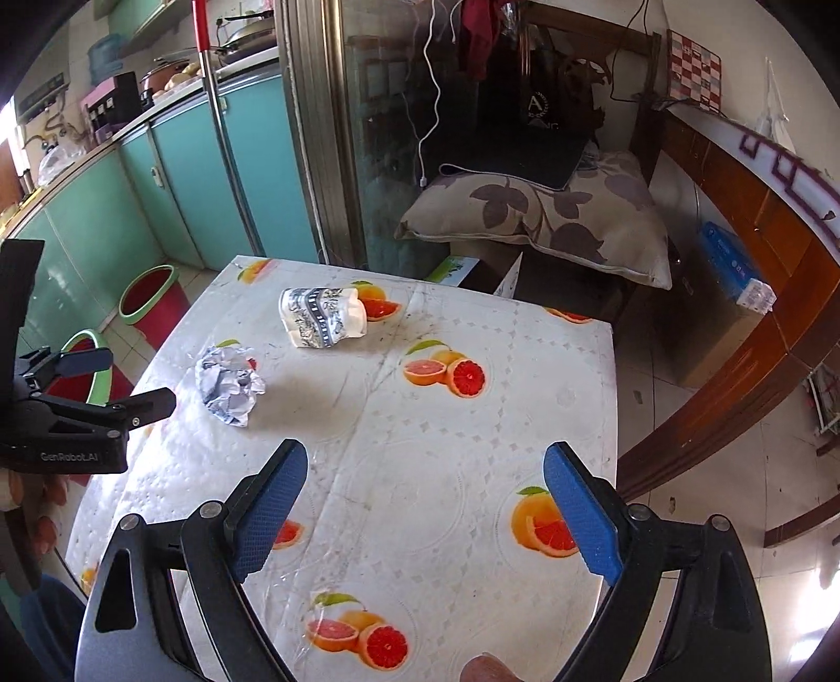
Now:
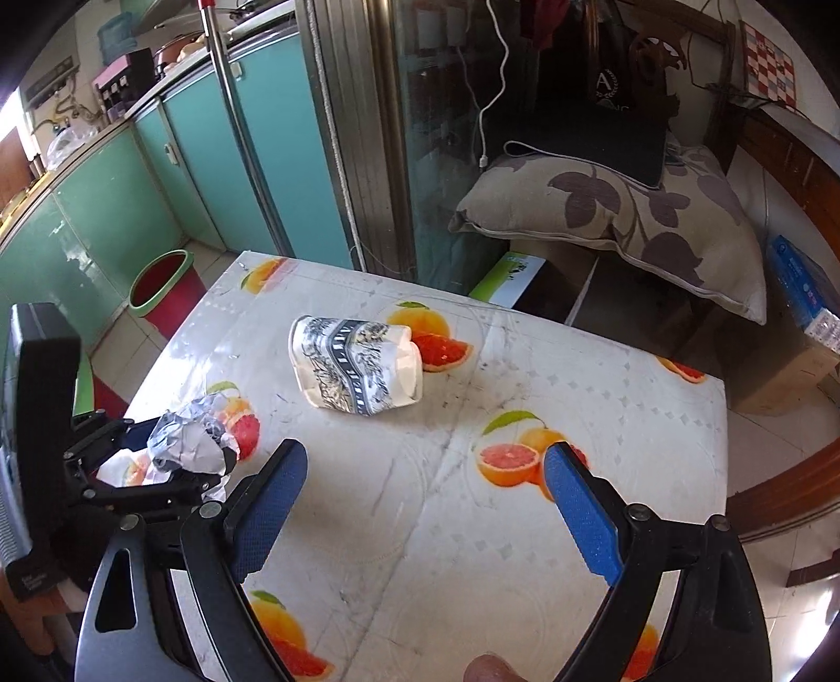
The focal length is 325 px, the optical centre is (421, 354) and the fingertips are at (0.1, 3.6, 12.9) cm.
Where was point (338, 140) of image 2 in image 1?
[309, 170]
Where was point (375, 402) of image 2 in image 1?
[335, 334]
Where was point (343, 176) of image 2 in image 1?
[313, 198]
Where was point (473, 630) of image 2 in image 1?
[406, 485]
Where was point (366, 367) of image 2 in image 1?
[329, 311]
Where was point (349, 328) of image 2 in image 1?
[319, 290]
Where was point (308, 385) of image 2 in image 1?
[292, 328]
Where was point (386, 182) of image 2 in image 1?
[343, 201]
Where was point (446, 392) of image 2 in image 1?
[382, 332]
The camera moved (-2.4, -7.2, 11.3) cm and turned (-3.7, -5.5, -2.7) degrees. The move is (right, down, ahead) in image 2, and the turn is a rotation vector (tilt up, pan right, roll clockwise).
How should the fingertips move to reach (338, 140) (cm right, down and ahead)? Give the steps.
In image 1: (309, 170)
Lens distortion: too large to triangulate
Depth ≈ 23.3 cm
Right of the camera ≈ -7.3 cm
Down from the camera ≈ -18.8 cm
From the fingertips = (right, down, depth) - fingertips = (-7.3, -18.8, 23.3) - (0.1, 3.6, 12.9) = (-7.4, -22.4, 10.4) cm
Would closing now pinch that exact spot? no
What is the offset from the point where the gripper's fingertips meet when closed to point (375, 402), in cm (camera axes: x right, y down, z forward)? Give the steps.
In image 1: (335, 334)
Lens distortion: small
Corrected for the turn = (335, 334) rotated by (3.7, 5.5, 2.7) degrees = (369, 310)
Disparity in y = 310 - 402 = -92 px
Pixels from centre = 310 - 354 = -44 px
Depth = (focal length · move down - pixels from centre · move ahead) / disparity = (325 · (-7.2) - (-44) · 11.3) / (-92) = (-2340 - (-497.2)) / (-92) = -1842.8 / (-92) = 20.0 cm
Right of the camera = (x - centre x) · depth / focal length = (375 - 421) · 20.0 / 325 = -2.8 cm
Down from the camera = (y - centre y) · depth / focal length = (402 - 354) · 20.0 / 325 = 3.0 cm
From the fingertips = (right, down, depth) - fingertips = (-2.8, 3.0, 20.0) - (0.1, 3.6, 12.9) = (-2.9, -0.6, 7.1) cm
Would closing now pinch that exact spot? no
